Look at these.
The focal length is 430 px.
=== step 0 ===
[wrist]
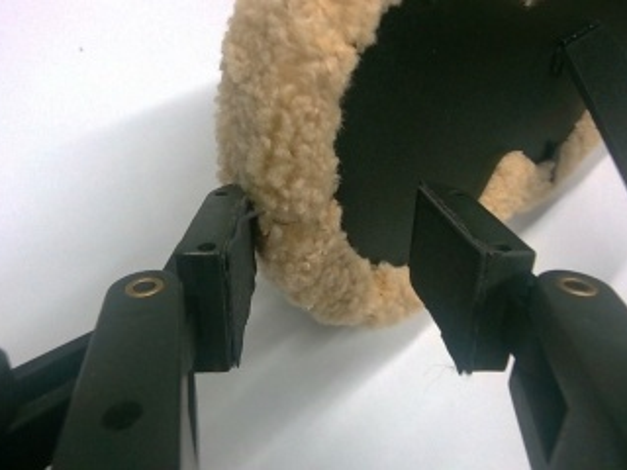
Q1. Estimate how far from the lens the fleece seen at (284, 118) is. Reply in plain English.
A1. From the viewpoint of this photo, the fleece seen at (284, 118) is 9.3cm away.

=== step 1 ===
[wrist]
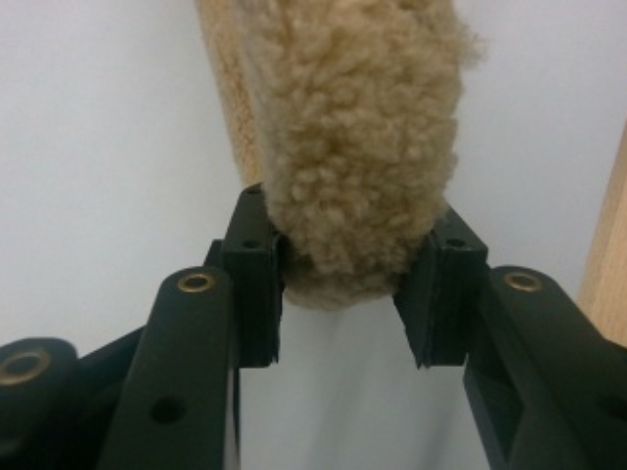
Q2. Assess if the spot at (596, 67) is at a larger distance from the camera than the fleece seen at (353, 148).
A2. yes

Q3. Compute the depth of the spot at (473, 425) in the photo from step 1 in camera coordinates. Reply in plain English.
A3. The depth of the spot at (473, 425) in the photo from step 1 is 12.6cm.

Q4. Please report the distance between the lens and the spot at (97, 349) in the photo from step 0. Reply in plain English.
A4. From where the picture was taken, the spot at (97, 349) in the photo from step 0 is about 6.1cm away.

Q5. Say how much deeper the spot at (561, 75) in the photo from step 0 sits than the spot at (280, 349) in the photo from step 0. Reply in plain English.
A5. Measured from the camera, the spot at (561, 75) in the photo from step 0 sits behind the spot at (280, 349) in the photo from step 0 by 3.2cm.

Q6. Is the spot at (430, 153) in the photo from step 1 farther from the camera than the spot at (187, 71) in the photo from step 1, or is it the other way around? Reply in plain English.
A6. When the spot at (430, 153) in the photo from step 1 and the spot at (187, 71) in the photo from step 1 are compared by camera distance, the farther is the spot at (187, 71) in the photo from step 1.

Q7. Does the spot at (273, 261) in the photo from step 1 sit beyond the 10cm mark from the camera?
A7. no

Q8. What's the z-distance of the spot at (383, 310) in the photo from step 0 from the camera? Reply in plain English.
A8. From the look of it, the spot at (383, 310) in the photo from step 0 is 14.3cm from the camera.

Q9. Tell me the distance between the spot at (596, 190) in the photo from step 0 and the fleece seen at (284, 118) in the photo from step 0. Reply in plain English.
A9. In the real scene, the spot at (596, 190) in the photo from step 0 and the fleece seen at (284, 118) in the photo from step 0 are separated by 21.7cm, point to point.

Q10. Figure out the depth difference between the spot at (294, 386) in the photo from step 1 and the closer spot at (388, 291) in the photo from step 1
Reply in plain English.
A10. The spot at (294, 386) in the photo from step 1 sits deeper in the scene than the spot at (388, 291) in the photo from step 1, by 3.7cm.

